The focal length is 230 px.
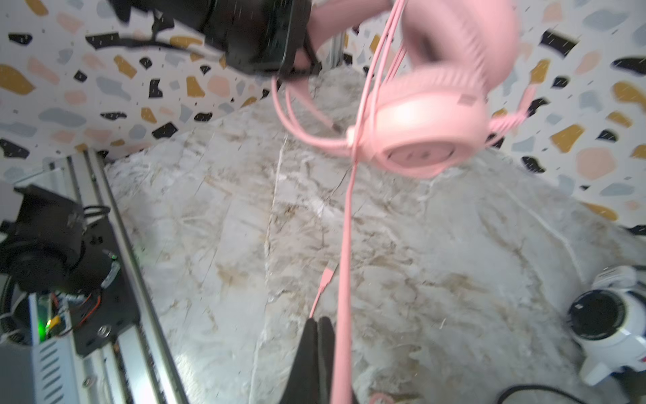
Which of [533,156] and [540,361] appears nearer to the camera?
[540,361]

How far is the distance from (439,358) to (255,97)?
28.38 inches

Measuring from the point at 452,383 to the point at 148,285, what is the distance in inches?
17.38

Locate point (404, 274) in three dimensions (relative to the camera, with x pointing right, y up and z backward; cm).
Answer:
(13.9, -11.2, -36.3)

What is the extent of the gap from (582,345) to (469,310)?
0.122 metres

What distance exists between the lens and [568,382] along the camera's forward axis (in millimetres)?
289

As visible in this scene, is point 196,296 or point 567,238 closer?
point 196,296

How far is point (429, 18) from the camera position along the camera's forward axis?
0.175m

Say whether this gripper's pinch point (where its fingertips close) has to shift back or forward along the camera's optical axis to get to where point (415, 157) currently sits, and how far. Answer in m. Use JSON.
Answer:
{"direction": "forward", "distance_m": 0.095}

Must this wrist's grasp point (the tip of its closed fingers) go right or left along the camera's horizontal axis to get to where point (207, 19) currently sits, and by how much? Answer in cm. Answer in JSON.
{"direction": "left", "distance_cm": 8.8}

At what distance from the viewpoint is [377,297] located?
1.122 feet

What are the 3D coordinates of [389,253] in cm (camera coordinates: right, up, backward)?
(12.1, -8.4, -38.3)

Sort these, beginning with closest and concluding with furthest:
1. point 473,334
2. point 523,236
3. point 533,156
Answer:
point 473,334
point 523,236
point 533,156

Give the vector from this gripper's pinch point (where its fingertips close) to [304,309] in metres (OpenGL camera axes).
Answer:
(-0.018, -0.100, -0.236)

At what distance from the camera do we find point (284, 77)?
0.804 feet

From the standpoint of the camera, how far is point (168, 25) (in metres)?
0.474

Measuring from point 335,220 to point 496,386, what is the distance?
298 mm

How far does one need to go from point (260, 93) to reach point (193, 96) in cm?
19.3

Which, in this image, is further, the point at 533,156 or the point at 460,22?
the point at 533,156

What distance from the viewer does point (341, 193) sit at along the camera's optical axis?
45.1 centimetres

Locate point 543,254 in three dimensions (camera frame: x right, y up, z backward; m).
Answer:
(0.389, -0.087, -0.389)

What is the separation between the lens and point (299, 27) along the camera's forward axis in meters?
0.214

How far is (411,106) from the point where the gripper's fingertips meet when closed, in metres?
0.149

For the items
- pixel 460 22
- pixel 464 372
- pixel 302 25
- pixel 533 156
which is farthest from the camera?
pixel 533 156

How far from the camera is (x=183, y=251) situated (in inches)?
14.78

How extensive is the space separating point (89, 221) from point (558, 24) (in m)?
0.879

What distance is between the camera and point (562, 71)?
0.416 meters
